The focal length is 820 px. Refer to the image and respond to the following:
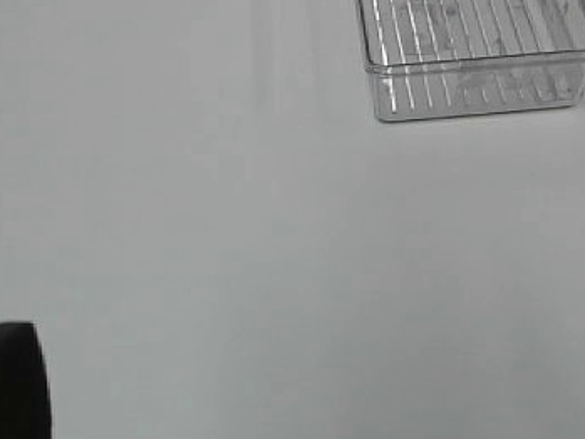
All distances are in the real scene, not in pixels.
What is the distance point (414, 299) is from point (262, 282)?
0.250 ft

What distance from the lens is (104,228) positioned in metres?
0.446

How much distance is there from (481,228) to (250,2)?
0.229 m

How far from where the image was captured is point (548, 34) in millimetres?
511

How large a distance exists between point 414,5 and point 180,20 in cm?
15.4

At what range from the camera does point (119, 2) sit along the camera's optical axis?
55.4 centimetres

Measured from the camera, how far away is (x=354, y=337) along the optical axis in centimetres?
39.7

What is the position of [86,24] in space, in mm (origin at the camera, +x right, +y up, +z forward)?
(-132, 126, 542)

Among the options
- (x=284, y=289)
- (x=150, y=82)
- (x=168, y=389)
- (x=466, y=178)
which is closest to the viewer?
(x=168, y=389)

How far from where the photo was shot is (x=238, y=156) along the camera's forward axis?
1.537 ft

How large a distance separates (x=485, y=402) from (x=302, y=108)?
0.204m

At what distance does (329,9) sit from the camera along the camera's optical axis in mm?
538

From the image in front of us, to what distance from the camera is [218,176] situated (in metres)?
0.462

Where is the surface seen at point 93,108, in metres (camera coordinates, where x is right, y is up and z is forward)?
(-0.116, 0.066, 0.498)

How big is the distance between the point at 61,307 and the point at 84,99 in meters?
0.141

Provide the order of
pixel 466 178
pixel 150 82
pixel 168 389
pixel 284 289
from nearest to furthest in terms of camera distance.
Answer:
pixel 168 389 → pixel 284 289 → pixel 466 178 → pixel 150 82

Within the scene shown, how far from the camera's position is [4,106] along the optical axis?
0.503 m

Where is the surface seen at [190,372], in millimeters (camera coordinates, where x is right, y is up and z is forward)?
(-46, -70, 394)

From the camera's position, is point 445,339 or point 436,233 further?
point 436,233

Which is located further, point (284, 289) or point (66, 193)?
point (66, 193)

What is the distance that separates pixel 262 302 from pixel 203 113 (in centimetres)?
13.5

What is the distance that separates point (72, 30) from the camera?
53.9cm
